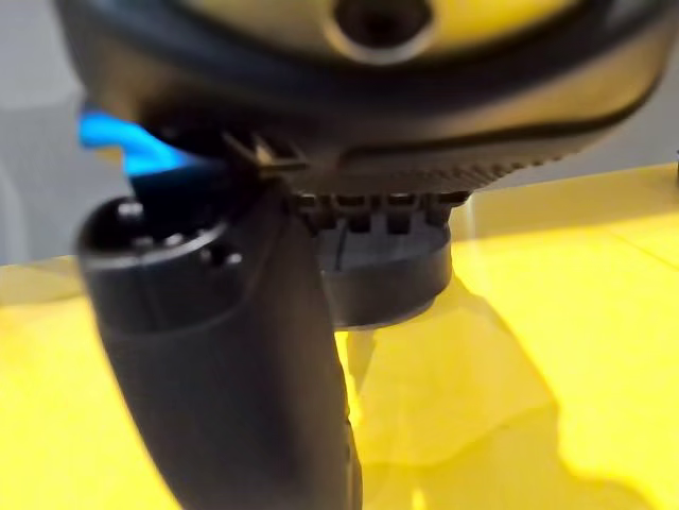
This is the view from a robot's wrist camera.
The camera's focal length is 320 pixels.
depth reading for pixel column 199, row 94 ... 5.2 cm
pixel column 621, row 243 camera range ... 22.0 cm
camera depth of pixel column 545, row 476 ... 10.4 cm
spatial distance pixel column 412, row 407 to pixel column 379, row 55 ... 12.3 cm
est. distance pixel column 368, row 193 to pixel column 621, row 243 ... 23.2 cm
camera range to pixel column 368, row 193 ... 7.9 cm
less depth (pixel column 412, row 407 vs pixel column 313, row 281) ... Pixel column 313, row 281
spatial distance pixel column 545, row 476 to pixel column 313, row 281 ... 10.2 cm
